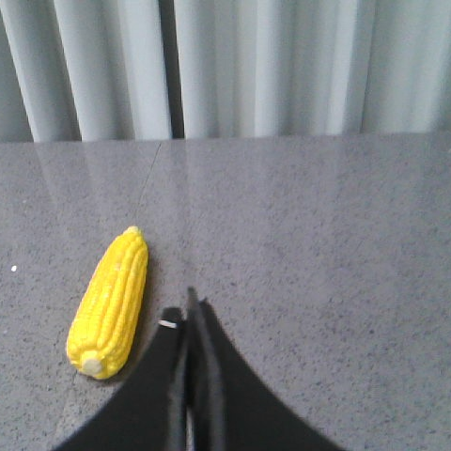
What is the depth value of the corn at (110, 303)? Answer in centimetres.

36.6 cm

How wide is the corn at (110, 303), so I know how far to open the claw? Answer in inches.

1.9 in

